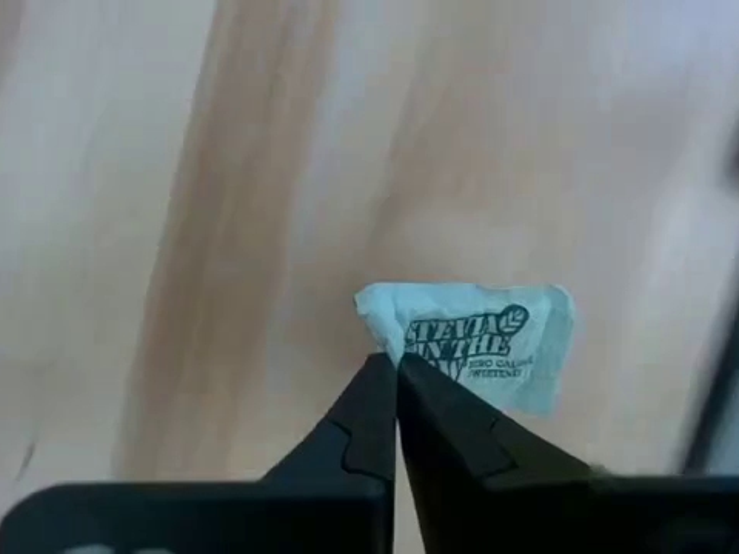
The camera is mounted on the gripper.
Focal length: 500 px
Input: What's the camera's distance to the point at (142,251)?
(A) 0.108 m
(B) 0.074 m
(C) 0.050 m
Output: A
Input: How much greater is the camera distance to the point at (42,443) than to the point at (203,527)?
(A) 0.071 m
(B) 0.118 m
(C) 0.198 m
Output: A
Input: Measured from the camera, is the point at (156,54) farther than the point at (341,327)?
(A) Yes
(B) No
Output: B
